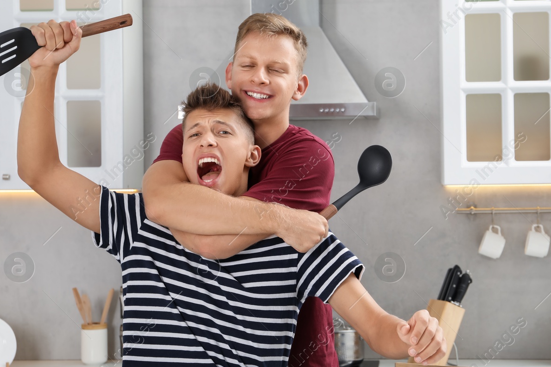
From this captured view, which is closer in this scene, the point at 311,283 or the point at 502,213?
the point at 311,283

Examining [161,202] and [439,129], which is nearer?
[161,202]

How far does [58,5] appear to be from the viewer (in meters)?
2.20

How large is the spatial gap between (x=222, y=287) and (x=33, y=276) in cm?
184

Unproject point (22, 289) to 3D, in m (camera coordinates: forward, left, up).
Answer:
(2.47, 1.02, -0.43)

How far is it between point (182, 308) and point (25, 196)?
1819mm

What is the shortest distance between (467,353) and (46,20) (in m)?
1.99

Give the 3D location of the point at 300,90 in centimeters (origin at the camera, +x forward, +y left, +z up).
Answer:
(114, -5, 18)

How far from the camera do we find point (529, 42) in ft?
6.92

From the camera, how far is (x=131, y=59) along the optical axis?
227 cm

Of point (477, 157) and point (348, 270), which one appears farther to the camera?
point (477, 157)

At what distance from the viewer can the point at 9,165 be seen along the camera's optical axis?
2.19 metres

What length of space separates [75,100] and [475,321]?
1.71 metres

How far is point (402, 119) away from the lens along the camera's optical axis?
2314 millimetres

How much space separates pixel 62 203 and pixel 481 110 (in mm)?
1592

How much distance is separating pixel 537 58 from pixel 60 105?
67.9 inches

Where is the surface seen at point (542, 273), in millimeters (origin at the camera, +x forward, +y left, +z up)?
(2246, -1018, -344)

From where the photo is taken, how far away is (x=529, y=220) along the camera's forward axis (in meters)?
2.25

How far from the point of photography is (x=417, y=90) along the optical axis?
7.59 ft

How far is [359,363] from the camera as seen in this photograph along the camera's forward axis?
2117 mm

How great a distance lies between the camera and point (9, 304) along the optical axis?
2471 millimetres
